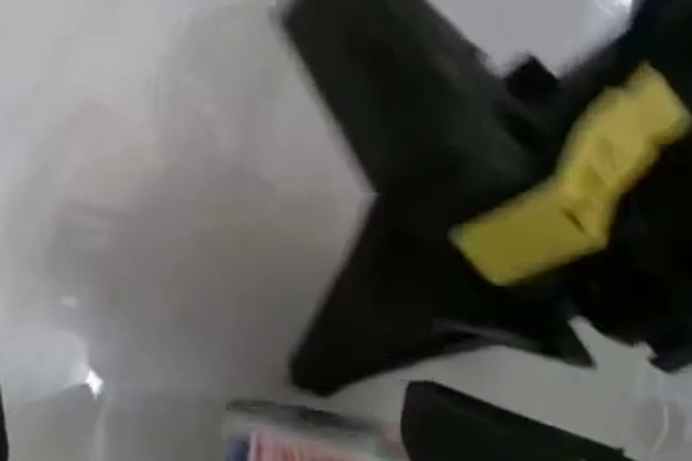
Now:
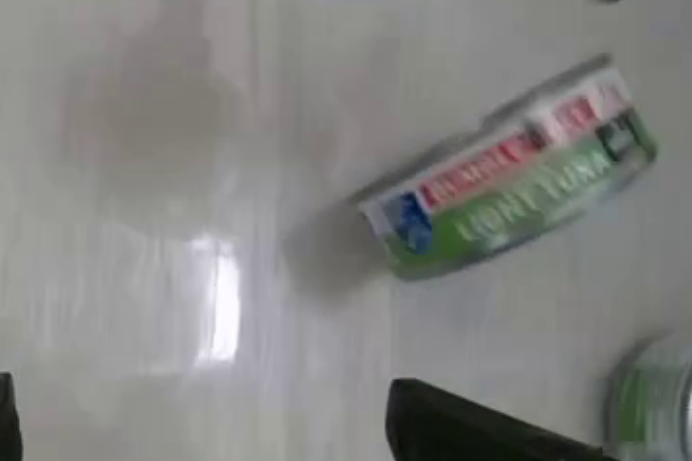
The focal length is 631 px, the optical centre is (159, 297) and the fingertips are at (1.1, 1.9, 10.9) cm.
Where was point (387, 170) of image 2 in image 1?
[274, 399]
